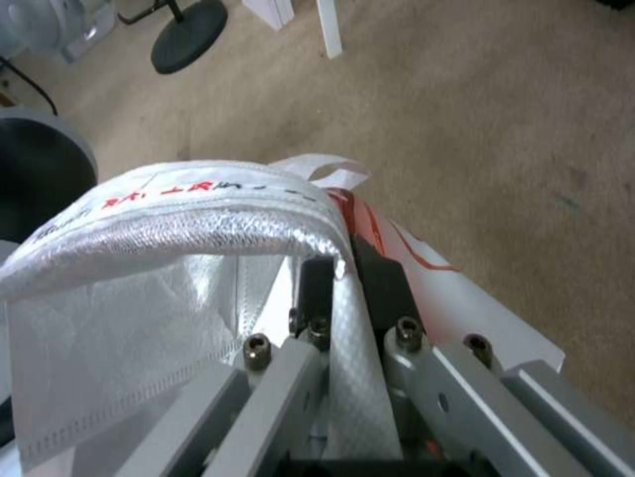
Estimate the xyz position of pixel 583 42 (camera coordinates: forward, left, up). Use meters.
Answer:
(0.756, -0.633, 0.359)

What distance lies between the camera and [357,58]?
1.03m

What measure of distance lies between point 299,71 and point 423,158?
55.1 centimetres

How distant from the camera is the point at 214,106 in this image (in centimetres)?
118.9

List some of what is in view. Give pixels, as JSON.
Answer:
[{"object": "strap", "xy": [350, 344]}]

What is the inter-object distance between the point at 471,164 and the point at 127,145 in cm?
125.3

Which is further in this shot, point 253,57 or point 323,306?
point 253,57

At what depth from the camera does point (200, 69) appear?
4.428 ft

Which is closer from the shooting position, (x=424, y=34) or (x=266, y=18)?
(x=424, y=34)

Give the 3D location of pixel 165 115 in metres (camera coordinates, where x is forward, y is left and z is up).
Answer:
(1.289, 0.614, 0.383)

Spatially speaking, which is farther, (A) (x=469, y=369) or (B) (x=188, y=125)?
(B) (x=188, y=125)

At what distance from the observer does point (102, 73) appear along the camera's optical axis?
5.598 feet

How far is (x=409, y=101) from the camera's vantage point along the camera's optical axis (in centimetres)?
86.9

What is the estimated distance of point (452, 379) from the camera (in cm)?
7.6

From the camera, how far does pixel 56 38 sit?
43.4 centimetres

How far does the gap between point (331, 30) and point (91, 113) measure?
124.5 centimetres

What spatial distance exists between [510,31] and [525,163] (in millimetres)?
360

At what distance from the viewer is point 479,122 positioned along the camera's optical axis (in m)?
0.76
